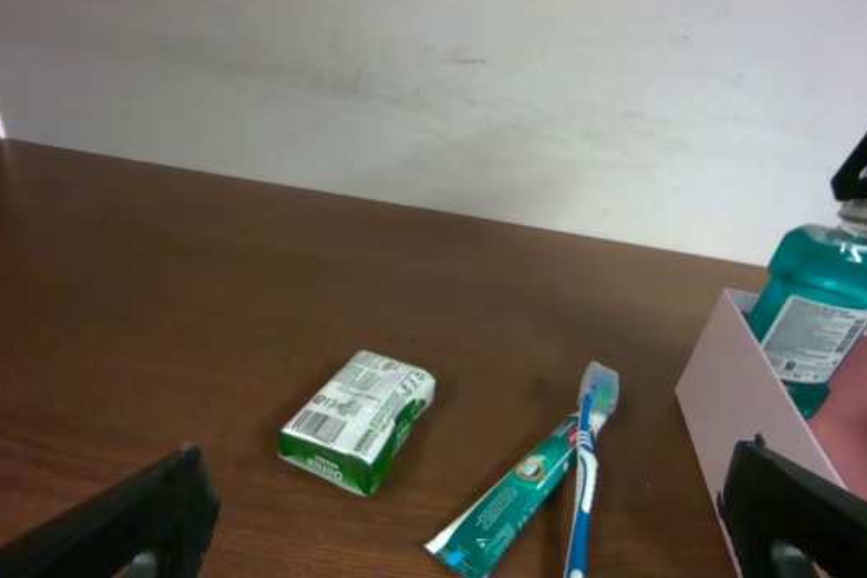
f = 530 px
Which way is the bottle from the gripper, left or right?
right
how far sideways is the toothbrush from the tool tip
Use millimeters.
right by 78 millimeters
The toothpaste tube at [469, 544] closer than 100 millimeters to the fingertips? Yes or no?
no
